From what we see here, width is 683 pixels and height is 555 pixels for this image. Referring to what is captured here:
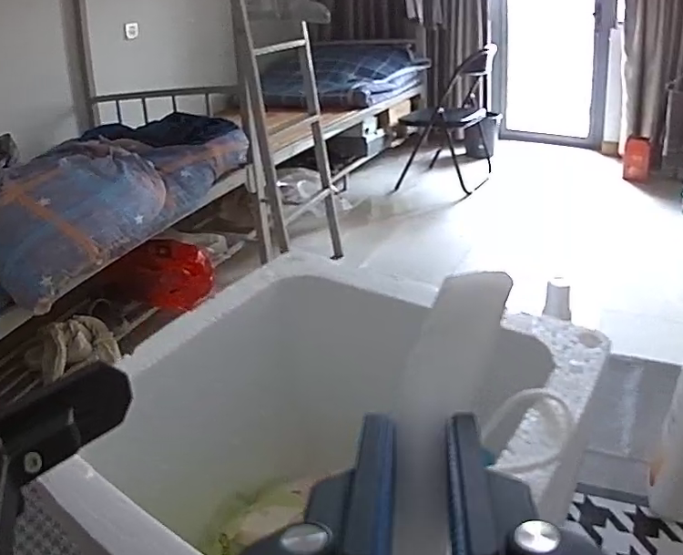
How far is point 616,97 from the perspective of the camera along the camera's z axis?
3.274m

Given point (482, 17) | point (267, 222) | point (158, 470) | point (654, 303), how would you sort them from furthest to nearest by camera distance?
point (482, 17) → point (267, 222) → point (654, 303) → point (158, 470)

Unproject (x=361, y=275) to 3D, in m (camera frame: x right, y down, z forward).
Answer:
(0.010, -0.001, 0.272)

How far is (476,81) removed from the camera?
3.073 m

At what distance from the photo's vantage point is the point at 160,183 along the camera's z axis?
1.503m

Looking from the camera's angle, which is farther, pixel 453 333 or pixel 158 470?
pixel 158 470

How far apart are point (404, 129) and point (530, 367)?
3.422m

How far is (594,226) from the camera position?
8.047ft

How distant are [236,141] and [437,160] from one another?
1.768 meters

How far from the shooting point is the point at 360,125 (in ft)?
10.261

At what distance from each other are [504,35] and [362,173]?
1.434 meters

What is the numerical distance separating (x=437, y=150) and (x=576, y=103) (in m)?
1.050

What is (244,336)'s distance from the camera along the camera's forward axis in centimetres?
26.4

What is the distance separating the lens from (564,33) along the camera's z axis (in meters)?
3.286

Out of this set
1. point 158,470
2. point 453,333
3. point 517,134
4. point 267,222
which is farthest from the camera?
point 517,134

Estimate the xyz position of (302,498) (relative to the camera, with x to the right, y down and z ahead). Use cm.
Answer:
(-2.3, 11.5, 27.8)

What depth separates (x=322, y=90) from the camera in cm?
302.4

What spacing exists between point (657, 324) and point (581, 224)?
86.9 cm

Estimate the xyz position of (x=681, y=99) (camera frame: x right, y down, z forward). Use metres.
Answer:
(1.854, -1.012, 2.572)

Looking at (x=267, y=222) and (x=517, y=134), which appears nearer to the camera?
(x=267, y=222)

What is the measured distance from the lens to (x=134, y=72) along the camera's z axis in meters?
2.624

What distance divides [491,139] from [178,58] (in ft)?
6.312

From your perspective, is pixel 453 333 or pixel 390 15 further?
pixel 390 15
